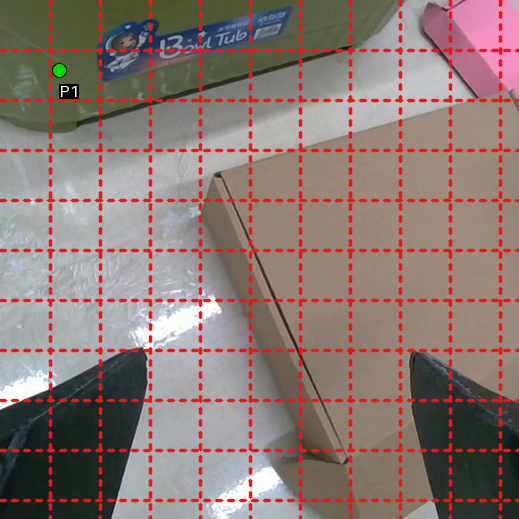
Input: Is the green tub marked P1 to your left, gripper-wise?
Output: Yes
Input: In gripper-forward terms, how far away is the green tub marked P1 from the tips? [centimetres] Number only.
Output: 16
